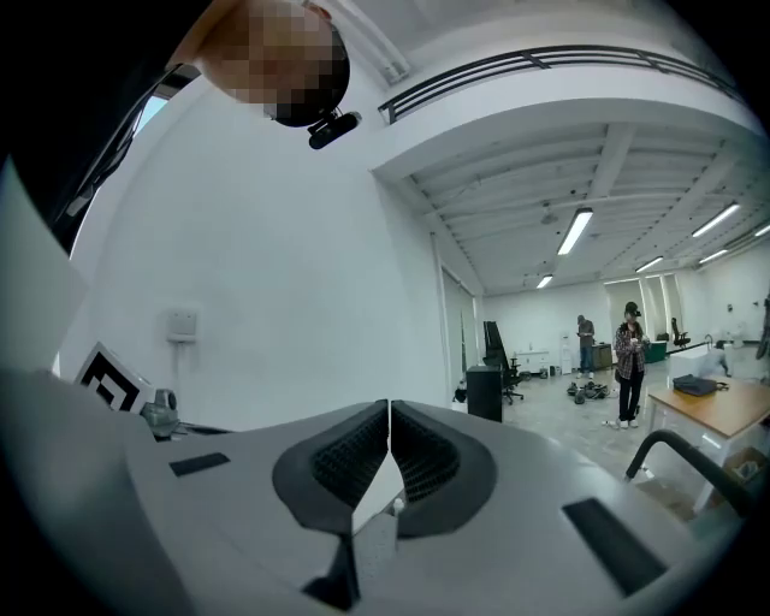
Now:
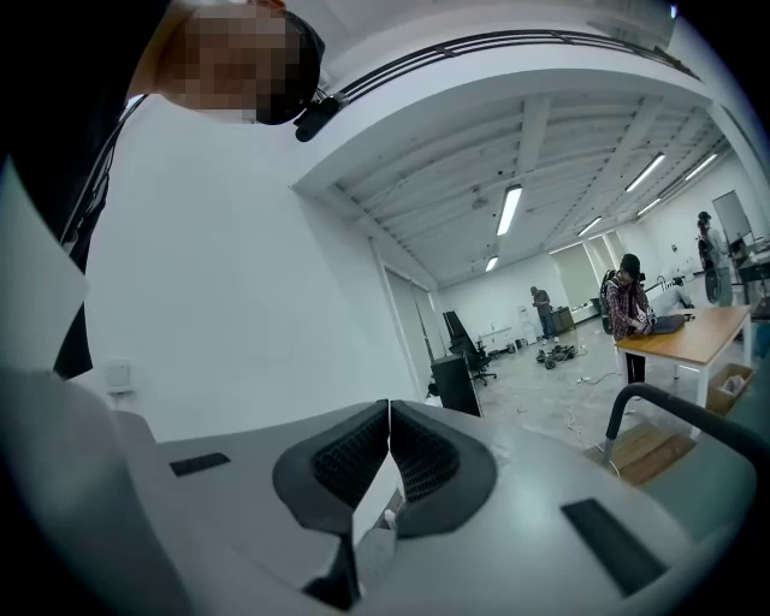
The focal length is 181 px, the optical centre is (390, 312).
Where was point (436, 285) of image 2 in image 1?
[482, 292]
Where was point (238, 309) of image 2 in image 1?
[315, 282]
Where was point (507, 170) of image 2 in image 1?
[580, 190]
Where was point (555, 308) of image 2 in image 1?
[597, 342]
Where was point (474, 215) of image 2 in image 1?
[538, 230]
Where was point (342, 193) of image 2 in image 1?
[415, 184]
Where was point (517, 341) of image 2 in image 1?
[552, 367]
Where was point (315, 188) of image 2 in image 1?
[394, 176]
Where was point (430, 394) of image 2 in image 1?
[455, 399]
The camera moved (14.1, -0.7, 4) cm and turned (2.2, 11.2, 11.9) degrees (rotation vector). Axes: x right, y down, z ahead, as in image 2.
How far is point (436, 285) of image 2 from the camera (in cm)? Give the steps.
In image 1: (482, 292)
Lens distortion: small
With the camera's turn undone = (482, 292) rotated by (-2.2, -11.2, -11.9) degrees = (436, 287)
Shift in y = 287 - 285 = 2 px, too small to triangulate
Estimated depth ≈ 523.5 cm
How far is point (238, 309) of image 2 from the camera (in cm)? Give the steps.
In image 1: (315, 282)
Lens distortion: too large to triangulate
Estimated depth ≈ 58.1 cm
